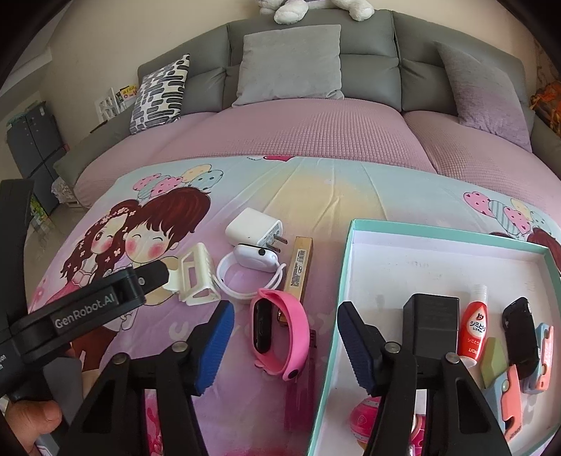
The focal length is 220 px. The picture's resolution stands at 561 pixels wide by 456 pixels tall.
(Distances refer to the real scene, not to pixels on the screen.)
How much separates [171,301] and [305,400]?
0.16 m

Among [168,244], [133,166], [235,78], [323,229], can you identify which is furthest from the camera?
[235,78]

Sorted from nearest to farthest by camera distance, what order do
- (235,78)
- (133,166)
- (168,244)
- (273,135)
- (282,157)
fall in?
(168,244) < (282,157) < (273,135) < (133,166) < (235,78)

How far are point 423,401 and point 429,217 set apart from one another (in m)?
0.20

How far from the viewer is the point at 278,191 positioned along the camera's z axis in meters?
0.28

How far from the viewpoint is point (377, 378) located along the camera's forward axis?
5.7 cm

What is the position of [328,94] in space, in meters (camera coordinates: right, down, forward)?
(0.159, -0.461, 0.635)

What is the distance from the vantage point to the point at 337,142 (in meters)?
0.40

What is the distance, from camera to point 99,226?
0.998ft

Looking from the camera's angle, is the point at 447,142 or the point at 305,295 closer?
the point at 305,295

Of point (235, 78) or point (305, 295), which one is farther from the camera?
point (235, 78)

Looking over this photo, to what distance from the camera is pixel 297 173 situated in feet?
1.01

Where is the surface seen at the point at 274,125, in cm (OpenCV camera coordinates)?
(-1.6, -25.5, 49.6)

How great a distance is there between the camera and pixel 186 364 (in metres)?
0.06

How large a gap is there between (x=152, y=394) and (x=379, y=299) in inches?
8.48

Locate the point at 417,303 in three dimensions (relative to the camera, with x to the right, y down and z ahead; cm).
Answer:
(9.5, 5.0, 12.2)

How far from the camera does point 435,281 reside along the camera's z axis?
0.517 ft

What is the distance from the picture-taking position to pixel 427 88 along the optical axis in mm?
566

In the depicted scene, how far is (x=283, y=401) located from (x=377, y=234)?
0.16m

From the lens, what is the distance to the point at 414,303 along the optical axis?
0.12 metres

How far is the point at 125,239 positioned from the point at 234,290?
0.21 metres

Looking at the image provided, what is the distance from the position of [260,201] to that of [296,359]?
0.20 meters

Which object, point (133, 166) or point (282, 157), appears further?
point (133, 166)
